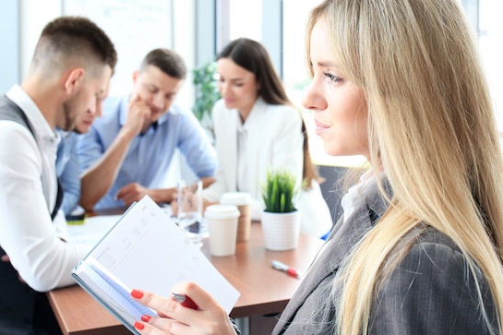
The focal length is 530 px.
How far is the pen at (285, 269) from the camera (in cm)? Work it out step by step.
Opposite edges: (271, 262), (300, 276)
True size across the view ~ 9.4 cm
Size in pixels = sqrt((300 - 271)**2 + (276 - 262)**2) = 32 px
Distance from the camera = focal length * true size / size in pixels = 530 * 9.4 / 32 = 155.7 cm
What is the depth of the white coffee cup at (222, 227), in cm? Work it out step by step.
Opposite edges: (222, 204), (222, 256)
True size across the view ~ 16.4 cm
Size in pixels = 256 - 204 = 52 px
Distance from the camera = focal length * true size / size in pixels = 530 * 16.4 / 52 = 167.2 cm
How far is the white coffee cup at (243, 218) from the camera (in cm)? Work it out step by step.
Opposite edges: (237, 191), (237, 242)
True size across the view ~ 17.3 cm
Size in pixels = 242 - 191 = 51 px
Distance from the camera = focal length * true size / size in pixels = 530 * 17.3 / 51 = 179.8 cm
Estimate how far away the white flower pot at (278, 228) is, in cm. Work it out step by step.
Opposite edges: (280, 213), (280, 251)
True size across the view ~ 12.3 cm
Size in pixels = 251 - 213 = 38 px
Distance from the camera = focal length * true size / size in pixels = 530 * 12.3 / 38 = 171.6 cm
